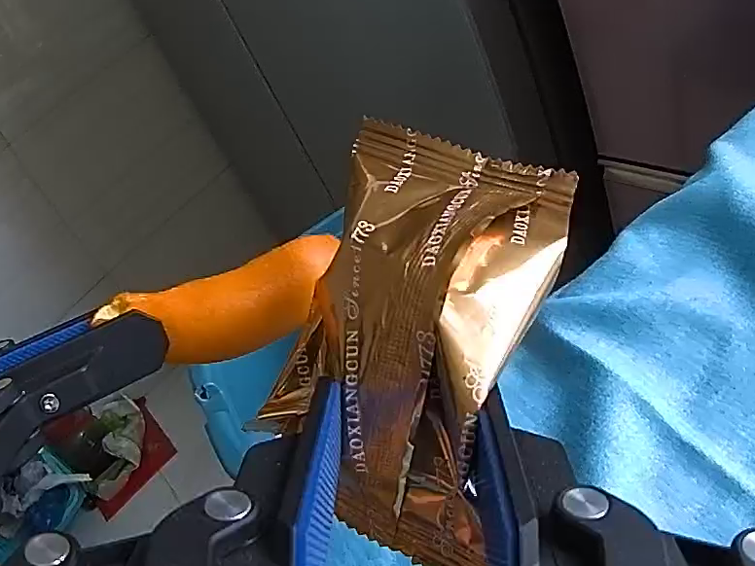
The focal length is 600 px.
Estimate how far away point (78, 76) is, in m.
1.163
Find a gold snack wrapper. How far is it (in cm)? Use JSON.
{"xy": [442, 273], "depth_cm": 11.9}
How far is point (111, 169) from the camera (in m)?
1.275
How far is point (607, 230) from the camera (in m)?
0.831
